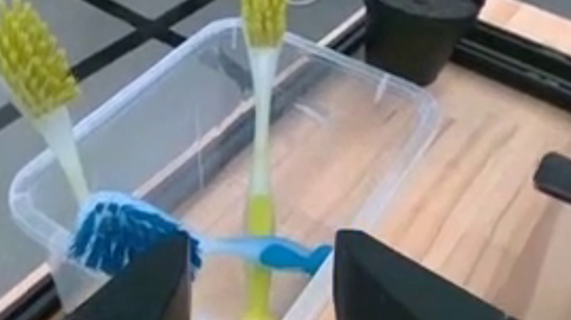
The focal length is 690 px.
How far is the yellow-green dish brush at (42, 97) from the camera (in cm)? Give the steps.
Actual span ≈ 3.3 cm
Endpoints: (21, 112), (73, 78)
Span in pixels = √((73 - 21)² + (112 - 78)²) = 62 px
Depth = focal length · actual span / span in pixels = 690 · 3.3 / 62 = 36.7 cm
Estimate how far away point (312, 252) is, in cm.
50.6
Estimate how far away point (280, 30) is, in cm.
49.4
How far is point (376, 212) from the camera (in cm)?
40.1
